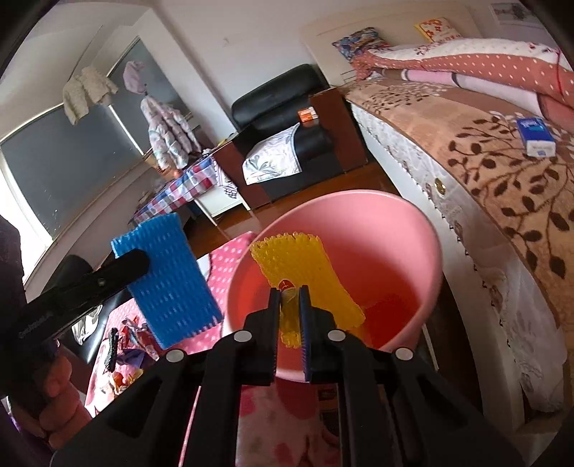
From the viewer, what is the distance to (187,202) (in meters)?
1.663

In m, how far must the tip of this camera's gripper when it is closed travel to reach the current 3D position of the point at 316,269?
0.031

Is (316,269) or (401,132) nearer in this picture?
(316,269)

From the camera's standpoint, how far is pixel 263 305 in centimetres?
27.5

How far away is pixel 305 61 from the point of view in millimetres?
1463

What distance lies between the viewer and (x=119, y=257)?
11.4 cm

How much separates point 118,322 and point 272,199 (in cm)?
130.2

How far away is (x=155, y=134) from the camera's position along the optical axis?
149.3 centimetres

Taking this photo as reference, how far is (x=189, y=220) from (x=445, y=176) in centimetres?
243.7

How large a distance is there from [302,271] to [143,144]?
291.4 centimetres

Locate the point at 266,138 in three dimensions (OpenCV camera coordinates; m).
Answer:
(-0.174, -0.794, 1.653)

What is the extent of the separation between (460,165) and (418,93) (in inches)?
17.35

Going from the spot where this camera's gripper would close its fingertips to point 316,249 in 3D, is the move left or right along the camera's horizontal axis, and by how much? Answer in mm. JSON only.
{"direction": "right", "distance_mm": 20}

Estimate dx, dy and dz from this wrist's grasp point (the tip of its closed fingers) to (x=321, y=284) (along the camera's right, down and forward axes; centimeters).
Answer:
(2.2, -0.4, 1.6)

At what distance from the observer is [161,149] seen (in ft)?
5.087

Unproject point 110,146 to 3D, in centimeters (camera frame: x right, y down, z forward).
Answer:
(-204.2, -104.0, 177.0)

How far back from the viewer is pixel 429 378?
0.169 feet

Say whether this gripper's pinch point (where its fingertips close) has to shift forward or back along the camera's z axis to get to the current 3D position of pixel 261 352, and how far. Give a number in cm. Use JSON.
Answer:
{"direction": "back", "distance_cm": 5.5}

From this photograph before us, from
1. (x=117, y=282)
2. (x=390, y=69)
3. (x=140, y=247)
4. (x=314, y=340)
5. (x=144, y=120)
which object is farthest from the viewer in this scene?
(x=144, y=120)

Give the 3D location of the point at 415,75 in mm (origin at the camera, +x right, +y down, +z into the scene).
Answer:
(521, -654, 606)

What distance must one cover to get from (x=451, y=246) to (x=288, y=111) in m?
1.534

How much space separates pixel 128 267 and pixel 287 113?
67.57 inches

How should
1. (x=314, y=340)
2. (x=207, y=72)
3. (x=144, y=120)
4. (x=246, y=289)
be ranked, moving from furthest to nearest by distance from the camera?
(x=144, y=120), (x=207, y=72), (x=246, y=289), (x=314, y=340)

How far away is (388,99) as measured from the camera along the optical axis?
59.9 centimetres

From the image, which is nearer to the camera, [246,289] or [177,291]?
[177,291]

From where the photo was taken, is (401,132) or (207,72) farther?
(207,72)

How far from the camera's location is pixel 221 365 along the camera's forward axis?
62mm
